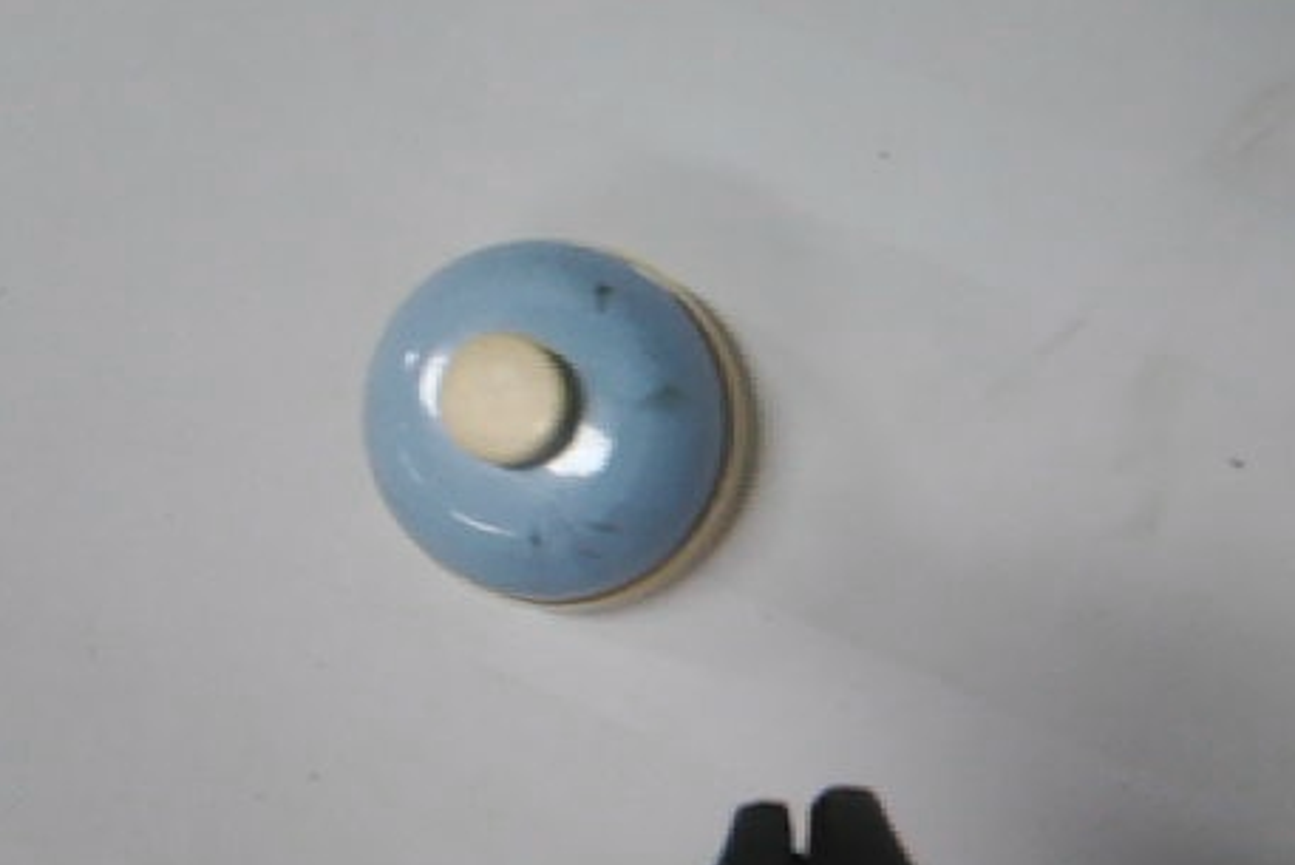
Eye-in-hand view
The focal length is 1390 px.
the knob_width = 21 millimeters.
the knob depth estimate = 211 millimeters.
